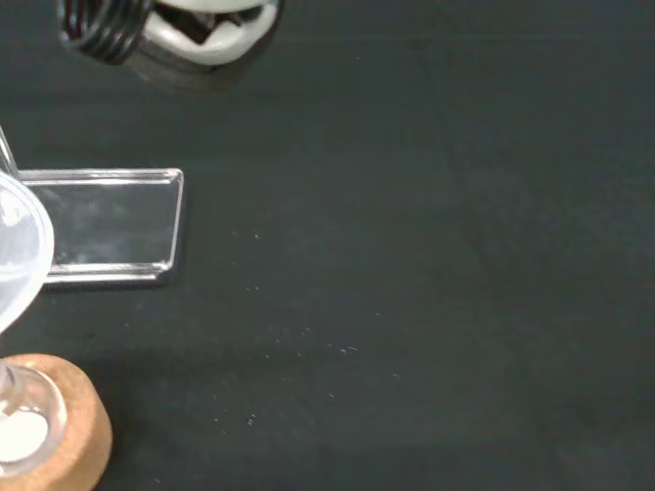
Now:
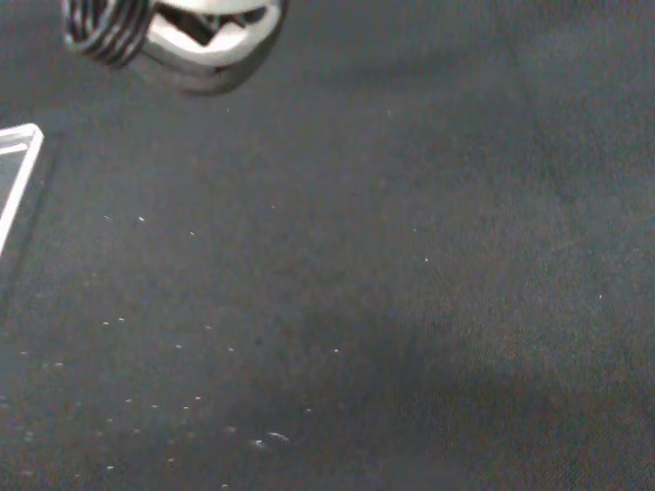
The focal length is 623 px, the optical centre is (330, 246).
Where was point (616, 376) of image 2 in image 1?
[514, 332]
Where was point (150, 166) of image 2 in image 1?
[259, 204]
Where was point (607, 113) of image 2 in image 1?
[514, 214]
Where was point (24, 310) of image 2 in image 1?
[194, 275]
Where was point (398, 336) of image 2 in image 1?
[413, 307]
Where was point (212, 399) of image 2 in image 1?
[318, 327]
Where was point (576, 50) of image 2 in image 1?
[500, 179]
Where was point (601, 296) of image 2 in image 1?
[508, 298]
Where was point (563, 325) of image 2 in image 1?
[491, 309]
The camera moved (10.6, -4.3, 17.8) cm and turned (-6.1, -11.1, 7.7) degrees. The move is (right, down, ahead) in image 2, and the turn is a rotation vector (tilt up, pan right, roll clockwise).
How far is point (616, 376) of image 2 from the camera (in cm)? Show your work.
Same point in image 1: (514, 332)
Lens distortion: small
Without the rotation = (514, 332) rotated by (6.1, 11.1, -7.7) degrees = (659, 234)
Parallax in y = 234 - 376 = -142 px
Pixels from centre = 234 - 246 = -12 px
Depth = (focal length · move down - pixels from centre · move ahead) / parallax = (623 · (-4.3) - (-12) · 17.8) / (-142) = (-2678.9 - (-213.6)) / (-142) = -2465.3 / (-142) = 17.4 cm
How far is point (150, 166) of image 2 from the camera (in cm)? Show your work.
Same point in image 1: (259, 204)
Lens distortion: small
Without the rotation = (259, 204) rotated by (6.1, 11.1, -7.7) degrees = (370, 139)
Parallax in x = 370 - 150 = 220 px
Pixels from centre = 370 - 330 = 40 px
Depth = (focal length · move right - pixels from centre · move ahead) / parallax = (623 · 10.6 - 40 · 17.8) / 220 = (6603.8 - 712) / 220 = 5891.8 / 220 = 26.8 cm
